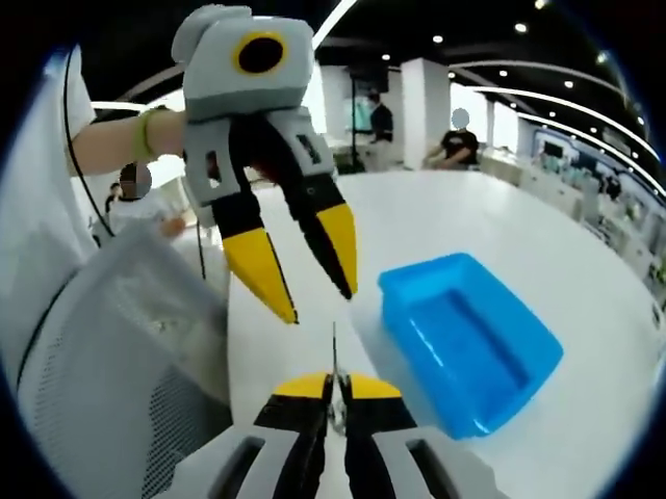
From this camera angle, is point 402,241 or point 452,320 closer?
point 452,320

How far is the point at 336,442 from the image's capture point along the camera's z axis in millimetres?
130

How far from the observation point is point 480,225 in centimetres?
40.7

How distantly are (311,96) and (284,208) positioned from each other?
13.310 feet

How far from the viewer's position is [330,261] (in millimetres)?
114

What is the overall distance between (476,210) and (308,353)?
0.53 meters

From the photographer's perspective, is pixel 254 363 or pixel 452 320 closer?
pixel 254 363

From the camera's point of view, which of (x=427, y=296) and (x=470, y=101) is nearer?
(x=427, y=296)

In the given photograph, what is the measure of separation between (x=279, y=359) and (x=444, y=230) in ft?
1.21

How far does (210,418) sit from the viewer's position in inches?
5.68

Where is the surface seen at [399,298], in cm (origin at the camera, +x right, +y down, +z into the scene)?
(5.3, 2.6, 17.9)

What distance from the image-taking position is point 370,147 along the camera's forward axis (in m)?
2.00

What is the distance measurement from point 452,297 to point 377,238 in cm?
17.3

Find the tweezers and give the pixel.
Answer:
[336, 359]

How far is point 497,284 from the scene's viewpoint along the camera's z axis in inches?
7.18

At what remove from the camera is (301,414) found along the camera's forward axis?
0.207ft

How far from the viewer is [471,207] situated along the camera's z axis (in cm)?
49.6

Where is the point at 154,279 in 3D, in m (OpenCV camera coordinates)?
(-0.196, 0.012, 0.179)
